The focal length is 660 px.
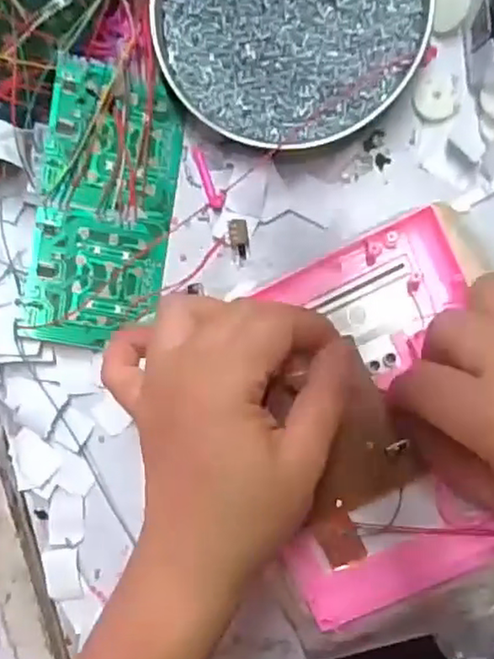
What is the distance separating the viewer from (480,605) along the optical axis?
0.296m

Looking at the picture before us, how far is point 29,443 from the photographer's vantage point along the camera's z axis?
368mm

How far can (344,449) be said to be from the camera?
310mm

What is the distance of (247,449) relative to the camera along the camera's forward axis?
0.804 ft

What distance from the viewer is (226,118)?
0.364 metres

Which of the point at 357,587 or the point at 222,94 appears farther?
the point at 222,94

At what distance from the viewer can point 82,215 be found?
362 mm

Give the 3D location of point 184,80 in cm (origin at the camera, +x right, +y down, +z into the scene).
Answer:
(-3.1, -12.3, 36.7)

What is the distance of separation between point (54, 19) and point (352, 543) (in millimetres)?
296

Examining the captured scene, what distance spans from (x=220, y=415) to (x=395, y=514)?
0.120 m

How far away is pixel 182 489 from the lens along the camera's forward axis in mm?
248

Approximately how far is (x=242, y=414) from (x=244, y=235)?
0.142m

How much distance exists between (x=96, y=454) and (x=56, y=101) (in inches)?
7.23

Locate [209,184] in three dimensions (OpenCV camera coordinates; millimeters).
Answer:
(-19, -73, 371)

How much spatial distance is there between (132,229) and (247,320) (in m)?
0.128

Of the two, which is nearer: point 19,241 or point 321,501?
point 321,501

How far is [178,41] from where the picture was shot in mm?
368

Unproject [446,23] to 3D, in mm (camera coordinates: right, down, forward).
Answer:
(102, -151, 362)

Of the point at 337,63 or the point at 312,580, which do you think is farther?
the point at 337,63

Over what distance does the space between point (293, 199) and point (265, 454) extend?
0.538 ft

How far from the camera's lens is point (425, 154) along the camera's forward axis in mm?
360
